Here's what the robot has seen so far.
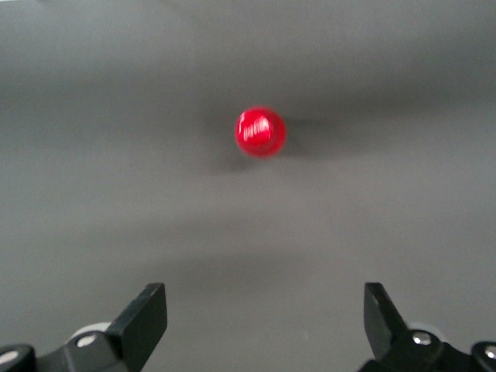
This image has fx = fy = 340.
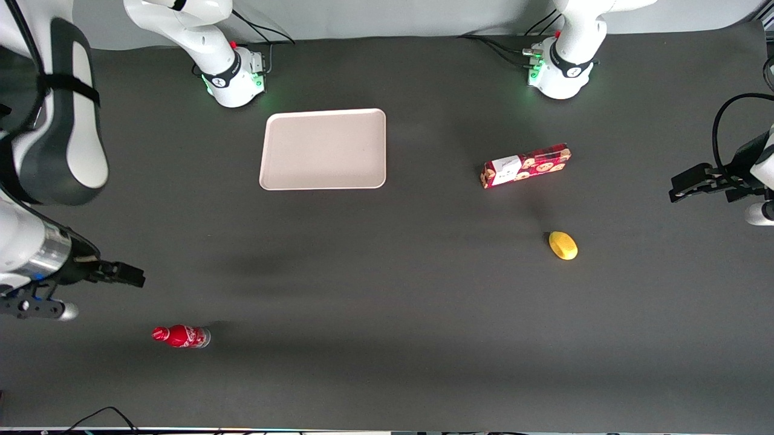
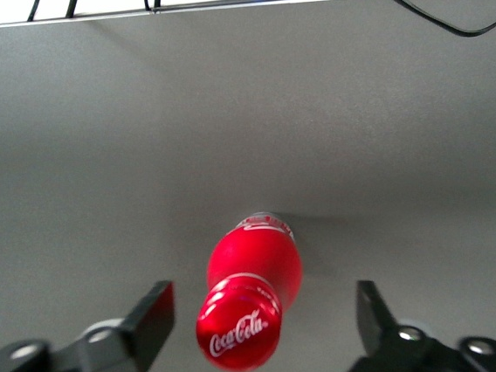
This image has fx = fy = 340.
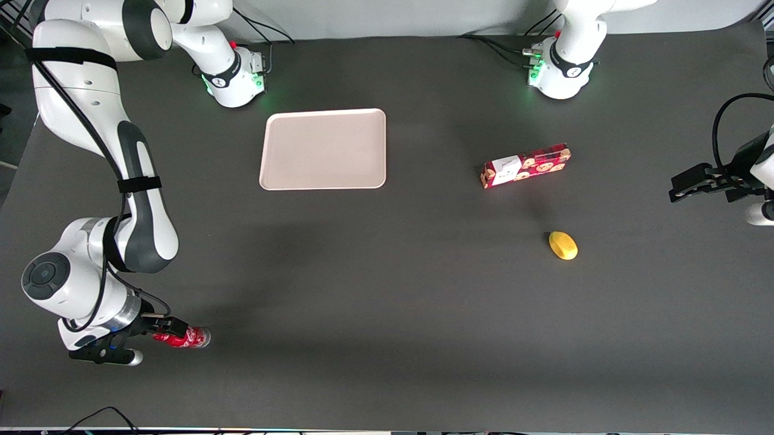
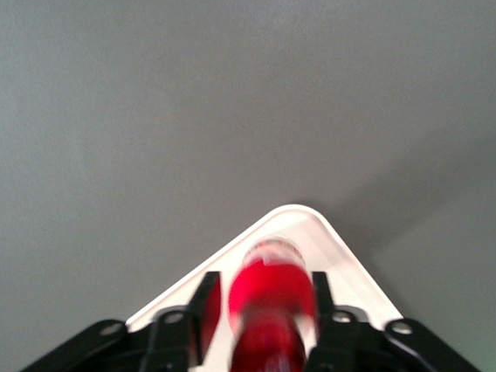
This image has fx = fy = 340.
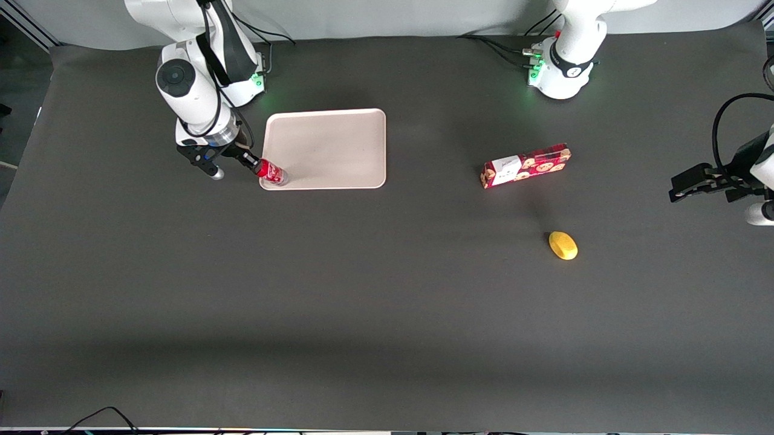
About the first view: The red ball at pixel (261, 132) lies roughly 16.1 cm from the fingertips.
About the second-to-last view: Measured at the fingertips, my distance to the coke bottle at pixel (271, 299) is 2.7 cm.
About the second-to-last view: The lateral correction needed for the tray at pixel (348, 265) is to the right.
